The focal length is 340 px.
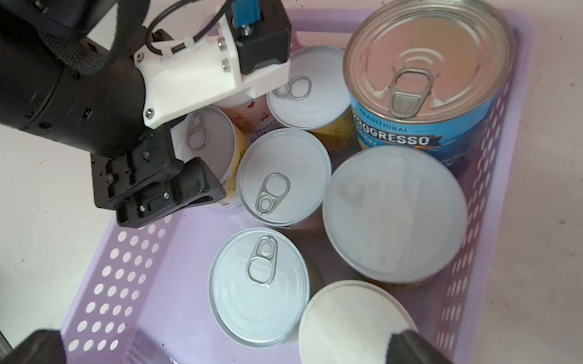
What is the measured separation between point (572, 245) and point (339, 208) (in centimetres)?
16.1

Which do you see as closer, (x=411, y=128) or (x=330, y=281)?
(x=411, y=128)

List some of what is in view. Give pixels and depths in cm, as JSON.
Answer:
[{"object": "white-lidded can", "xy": [354, 349], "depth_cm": 20.6}, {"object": "pull-tab can", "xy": [258, 285], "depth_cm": 24.5}, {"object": "big blue-labelled Progresso can", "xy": [427, 68], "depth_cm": 21.1}, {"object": "frosted-lidded can", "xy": [395, 213], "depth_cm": 21.1}]

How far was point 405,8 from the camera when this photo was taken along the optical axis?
0.732 feet

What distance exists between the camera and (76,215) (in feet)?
1.276

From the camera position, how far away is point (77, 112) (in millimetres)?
158

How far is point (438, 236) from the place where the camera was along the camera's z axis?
0.204m

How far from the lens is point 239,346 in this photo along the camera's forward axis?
0.294 m

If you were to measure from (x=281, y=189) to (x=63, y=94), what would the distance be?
0.534 feet

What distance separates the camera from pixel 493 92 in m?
0.195

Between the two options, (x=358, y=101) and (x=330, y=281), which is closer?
(x=358, y=101)

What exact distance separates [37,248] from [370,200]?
16.51 inches

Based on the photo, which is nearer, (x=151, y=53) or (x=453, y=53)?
(x=151, y=53)

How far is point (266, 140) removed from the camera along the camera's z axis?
28.1cm

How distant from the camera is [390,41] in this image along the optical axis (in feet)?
0.727

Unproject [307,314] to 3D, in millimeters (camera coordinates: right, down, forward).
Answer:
(8, 77, 220)

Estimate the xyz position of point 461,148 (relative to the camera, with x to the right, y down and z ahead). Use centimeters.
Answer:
(10.4, -2.1, 23.4)

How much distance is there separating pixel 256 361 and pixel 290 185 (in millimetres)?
141
